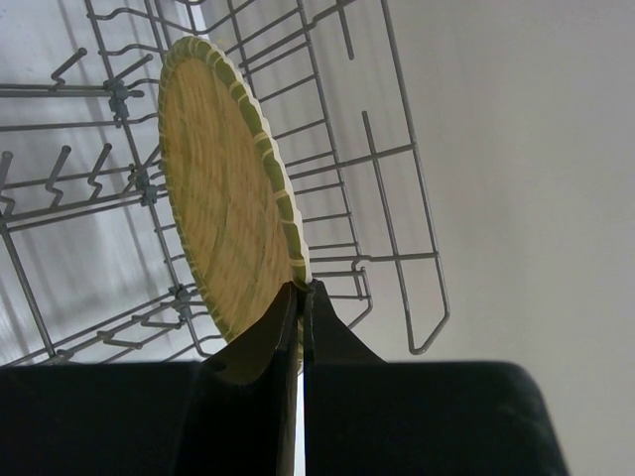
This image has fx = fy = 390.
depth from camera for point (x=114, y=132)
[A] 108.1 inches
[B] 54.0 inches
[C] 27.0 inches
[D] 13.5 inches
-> D
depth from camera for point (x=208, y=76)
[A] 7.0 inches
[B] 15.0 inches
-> A
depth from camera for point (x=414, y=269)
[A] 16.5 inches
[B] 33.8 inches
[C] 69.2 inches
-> A
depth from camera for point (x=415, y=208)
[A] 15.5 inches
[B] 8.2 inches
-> A
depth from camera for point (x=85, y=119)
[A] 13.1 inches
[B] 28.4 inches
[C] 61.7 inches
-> A
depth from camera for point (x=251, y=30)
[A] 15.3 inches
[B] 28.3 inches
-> A
